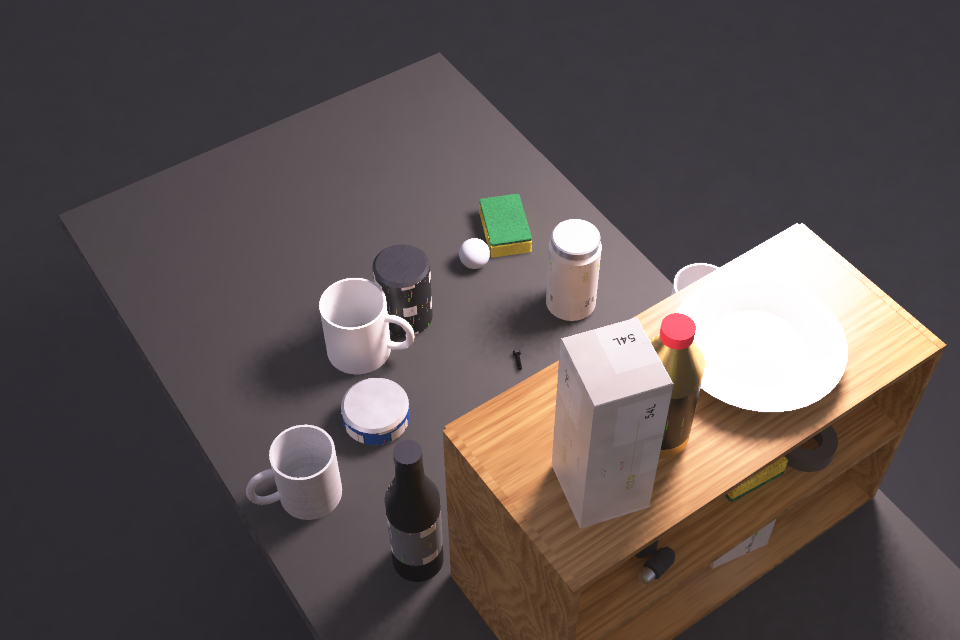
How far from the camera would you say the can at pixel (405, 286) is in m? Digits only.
1.56
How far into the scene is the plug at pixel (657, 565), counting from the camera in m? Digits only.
1.23
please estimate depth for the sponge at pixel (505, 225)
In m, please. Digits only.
1.73
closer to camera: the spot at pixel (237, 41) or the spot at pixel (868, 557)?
spot at pixel (868, 557)
